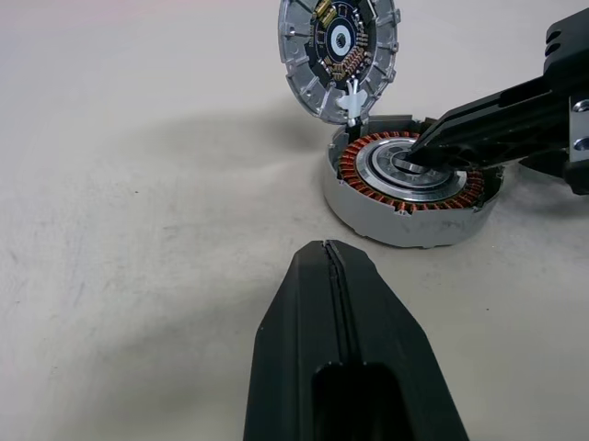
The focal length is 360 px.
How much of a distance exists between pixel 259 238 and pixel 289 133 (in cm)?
10.1

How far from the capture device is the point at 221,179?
220 mm

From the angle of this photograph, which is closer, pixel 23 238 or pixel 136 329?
pixel 136 329

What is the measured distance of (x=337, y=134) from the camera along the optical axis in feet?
0.697

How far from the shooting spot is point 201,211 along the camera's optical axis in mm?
200

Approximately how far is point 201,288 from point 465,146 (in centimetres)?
13.7

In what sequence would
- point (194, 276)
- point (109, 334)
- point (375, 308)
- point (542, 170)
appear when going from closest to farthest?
point (375, 308), point (109, 334), point (194, 276), point (542, 170)

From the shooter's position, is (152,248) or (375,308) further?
(152,248)

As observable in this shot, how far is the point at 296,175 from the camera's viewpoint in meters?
0.224

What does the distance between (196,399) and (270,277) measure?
6.0 cm

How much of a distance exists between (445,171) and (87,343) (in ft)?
0.605

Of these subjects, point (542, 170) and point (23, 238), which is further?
point (542, 170)

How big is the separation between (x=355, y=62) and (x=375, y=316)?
0.187 metres

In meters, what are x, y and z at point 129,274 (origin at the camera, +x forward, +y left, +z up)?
(0.169, 0.077, -0.024)

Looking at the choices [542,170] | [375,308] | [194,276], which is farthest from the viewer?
[542,170]

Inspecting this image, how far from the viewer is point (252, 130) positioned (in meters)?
0.258

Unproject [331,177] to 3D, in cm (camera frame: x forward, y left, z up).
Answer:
(18.9, -2.0, 2.3)

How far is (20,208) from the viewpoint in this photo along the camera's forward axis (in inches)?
7.82

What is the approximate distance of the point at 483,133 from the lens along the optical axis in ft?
0.515

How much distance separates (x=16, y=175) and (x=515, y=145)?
10.68 inches

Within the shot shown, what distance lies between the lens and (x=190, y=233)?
18.8cm

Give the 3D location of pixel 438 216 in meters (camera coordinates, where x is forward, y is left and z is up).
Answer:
(0.166, -0.066, 0.003)

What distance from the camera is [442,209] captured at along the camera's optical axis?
171mm
